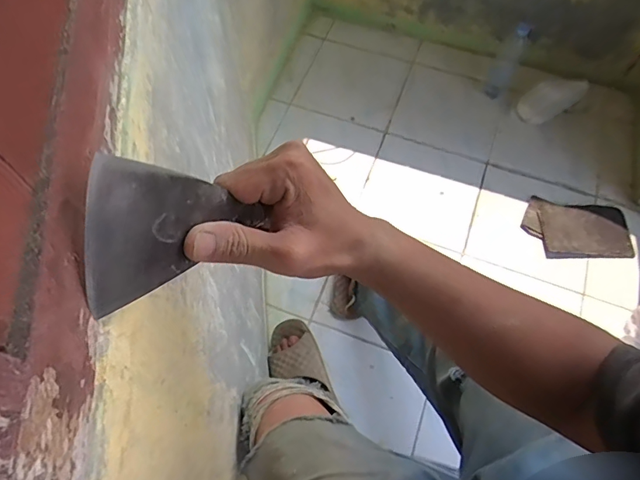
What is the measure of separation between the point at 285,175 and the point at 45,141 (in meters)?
0.116

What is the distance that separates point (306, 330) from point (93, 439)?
0.808 metres

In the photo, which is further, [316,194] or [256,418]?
[256,418]

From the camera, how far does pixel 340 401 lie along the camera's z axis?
3.288 ft

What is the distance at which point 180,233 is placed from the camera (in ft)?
0.746

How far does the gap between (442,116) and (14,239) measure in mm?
1342

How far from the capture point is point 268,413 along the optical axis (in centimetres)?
51.8

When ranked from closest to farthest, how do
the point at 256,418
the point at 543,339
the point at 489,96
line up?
the point at 543,339, the point at 256,418, the point at 489,96

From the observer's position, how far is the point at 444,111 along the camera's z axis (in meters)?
1.344

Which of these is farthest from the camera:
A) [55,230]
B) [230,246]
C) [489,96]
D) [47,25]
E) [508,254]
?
[489,96]

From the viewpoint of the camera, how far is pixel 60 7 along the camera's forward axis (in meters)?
0.209

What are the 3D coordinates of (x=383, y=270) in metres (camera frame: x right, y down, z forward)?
(0.041, 0.020, 0.290)

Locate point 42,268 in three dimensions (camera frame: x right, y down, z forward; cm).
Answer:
(-10.0, 1.0, 16.3)

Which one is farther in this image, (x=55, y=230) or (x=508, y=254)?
(x=508, y=254)

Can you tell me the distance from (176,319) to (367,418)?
2.548 feet

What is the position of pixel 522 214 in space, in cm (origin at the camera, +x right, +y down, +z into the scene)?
(55.7, -7.1, 124.0)

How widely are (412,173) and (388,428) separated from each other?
2.235 feet

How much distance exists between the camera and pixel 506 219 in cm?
123.6

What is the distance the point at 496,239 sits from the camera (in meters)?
1.230

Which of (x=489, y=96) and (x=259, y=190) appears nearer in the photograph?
(x=259, y=190)

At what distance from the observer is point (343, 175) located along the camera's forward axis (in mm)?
1303

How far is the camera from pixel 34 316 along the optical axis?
0.508 feet

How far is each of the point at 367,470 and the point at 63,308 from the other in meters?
0.394
